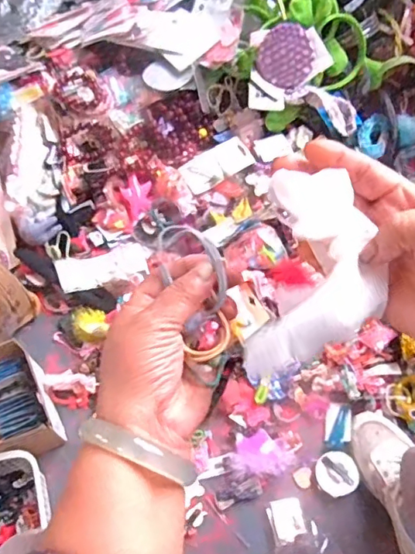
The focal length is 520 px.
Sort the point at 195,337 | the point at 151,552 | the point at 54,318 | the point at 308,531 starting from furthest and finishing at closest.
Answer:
the point at 54,318, the point at 308,531, the point at 195,337, the point at 151,552

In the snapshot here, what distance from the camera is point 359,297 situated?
0.297 meters

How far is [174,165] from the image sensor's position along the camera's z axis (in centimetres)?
98.5

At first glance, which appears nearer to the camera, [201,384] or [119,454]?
[119,454]

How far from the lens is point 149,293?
0.346 meters

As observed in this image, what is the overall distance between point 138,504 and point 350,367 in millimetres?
610

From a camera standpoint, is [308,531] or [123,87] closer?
[308,531]

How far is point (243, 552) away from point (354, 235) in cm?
60.8

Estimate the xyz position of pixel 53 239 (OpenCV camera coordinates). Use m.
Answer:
(-0.270, -0.064, 0.925)

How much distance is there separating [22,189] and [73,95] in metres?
0.189

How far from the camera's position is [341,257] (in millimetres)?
297

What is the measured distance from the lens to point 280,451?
2.557 ft

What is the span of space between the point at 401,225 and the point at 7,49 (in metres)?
1.010

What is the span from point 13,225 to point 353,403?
0.662 m

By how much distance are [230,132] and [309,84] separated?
17.2cm

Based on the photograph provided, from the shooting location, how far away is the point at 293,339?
0.284 meters

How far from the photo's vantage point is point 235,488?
76.4 centimetres

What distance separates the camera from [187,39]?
3.221 feet

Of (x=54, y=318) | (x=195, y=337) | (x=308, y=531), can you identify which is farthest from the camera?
(x=54, y=318)

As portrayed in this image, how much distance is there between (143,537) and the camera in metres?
0.271

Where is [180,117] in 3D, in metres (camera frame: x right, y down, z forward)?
(-0.049, -0.297, 0.986)

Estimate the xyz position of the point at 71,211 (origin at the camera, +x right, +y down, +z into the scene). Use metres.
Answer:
(-0.242, -0.117, 0.944)

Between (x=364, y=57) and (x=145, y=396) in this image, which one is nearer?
(x=145, y=396)
